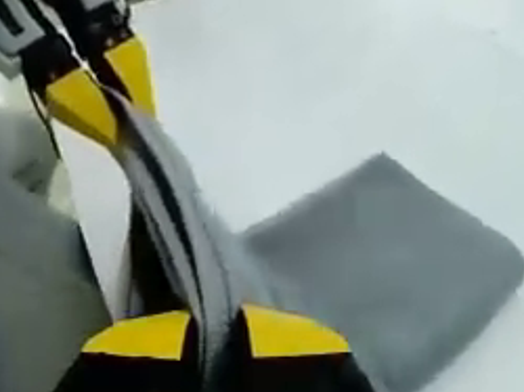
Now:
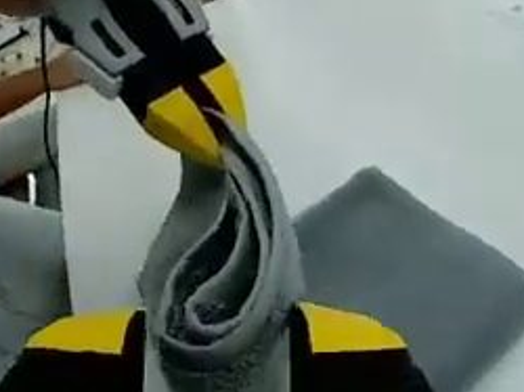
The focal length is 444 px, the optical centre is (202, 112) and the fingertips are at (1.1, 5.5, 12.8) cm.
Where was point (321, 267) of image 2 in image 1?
[335, 240]
